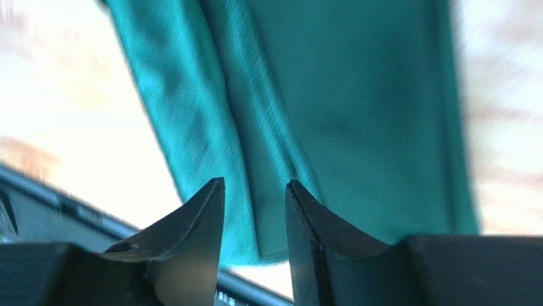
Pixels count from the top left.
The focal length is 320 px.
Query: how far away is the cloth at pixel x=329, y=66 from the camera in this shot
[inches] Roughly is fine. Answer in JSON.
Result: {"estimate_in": 6}
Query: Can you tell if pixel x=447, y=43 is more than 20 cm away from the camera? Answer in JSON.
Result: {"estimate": false}
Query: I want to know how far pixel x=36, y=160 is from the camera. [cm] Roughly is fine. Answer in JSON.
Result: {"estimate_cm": 32}
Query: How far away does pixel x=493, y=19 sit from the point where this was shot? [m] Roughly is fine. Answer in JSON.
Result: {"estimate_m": 0.13}
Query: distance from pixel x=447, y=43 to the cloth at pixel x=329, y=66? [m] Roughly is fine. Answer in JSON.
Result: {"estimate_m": 0.05}
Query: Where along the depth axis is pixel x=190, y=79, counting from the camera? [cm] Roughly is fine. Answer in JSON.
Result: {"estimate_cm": 18}
